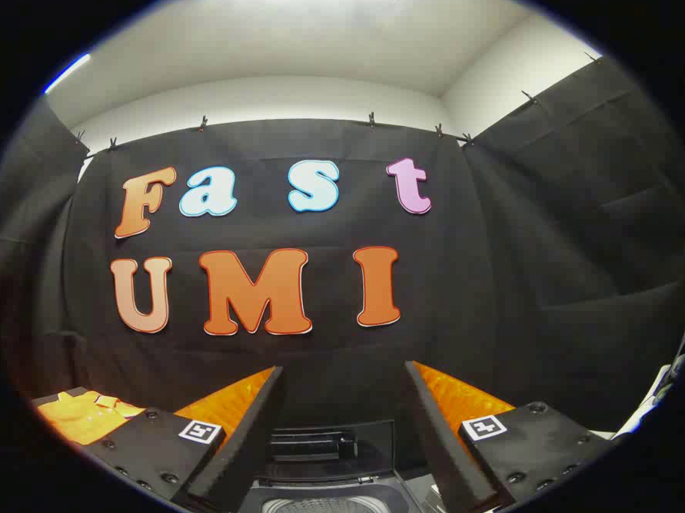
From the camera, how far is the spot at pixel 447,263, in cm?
93.5 cm
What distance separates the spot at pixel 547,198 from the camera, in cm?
67.9 cm
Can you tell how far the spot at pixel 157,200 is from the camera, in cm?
77.0 cm
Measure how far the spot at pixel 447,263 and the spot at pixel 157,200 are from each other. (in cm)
122.0 cm
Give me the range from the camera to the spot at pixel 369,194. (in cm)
93.4 cm
